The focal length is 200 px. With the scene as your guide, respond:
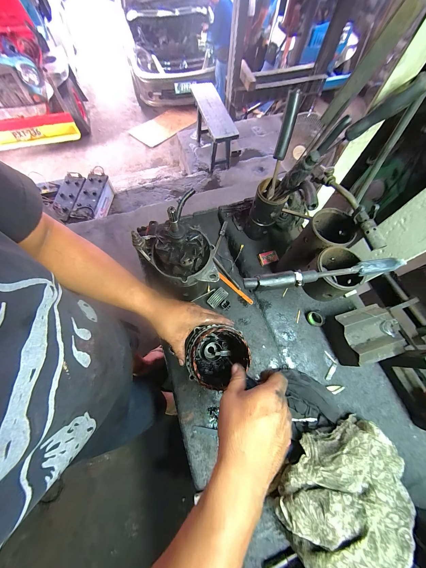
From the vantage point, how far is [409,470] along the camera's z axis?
45.1cm

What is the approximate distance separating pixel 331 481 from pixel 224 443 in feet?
0.968

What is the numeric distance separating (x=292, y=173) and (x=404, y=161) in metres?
1.646

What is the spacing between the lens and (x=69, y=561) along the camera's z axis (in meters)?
0.993

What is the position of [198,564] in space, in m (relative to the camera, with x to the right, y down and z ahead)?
(-0.012, 0.235, 0.169)

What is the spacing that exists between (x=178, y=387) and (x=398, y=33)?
2.390ft

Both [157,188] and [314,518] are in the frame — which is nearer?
[314,518]

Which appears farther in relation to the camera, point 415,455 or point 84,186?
point 84,186

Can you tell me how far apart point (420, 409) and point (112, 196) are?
7.849 feet

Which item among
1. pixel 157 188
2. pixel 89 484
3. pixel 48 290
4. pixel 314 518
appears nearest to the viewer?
pixel 48 290

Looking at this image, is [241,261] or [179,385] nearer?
[179,385]

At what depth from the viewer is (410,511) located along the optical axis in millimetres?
361

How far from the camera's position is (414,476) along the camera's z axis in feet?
1.467

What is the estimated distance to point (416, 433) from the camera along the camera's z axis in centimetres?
47.1

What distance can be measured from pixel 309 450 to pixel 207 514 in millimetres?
297

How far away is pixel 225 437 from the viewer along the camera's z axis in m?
0.229

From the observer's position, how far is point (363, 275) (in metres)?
0.353

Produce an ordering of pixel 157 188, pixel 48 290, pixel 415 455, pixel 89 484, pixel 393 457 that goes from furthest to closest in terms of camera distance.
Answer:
pixel 157 188 → pixel 89 484 → pixel 415 455 → pixel 393 457 → pixel 48 290

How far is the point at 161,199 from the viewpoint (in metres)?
2.174

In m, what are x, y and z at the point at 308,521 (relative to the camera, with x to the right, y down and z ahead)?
(0.156, 0.386, 0.329)

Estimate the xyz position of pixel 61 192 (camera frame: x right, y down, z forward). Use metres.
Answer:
(-1.308, -0.789, 1.737)

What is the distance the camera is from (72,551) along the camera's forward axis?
100.8 centimetres

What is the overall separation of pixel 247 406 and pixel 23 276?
303 mm
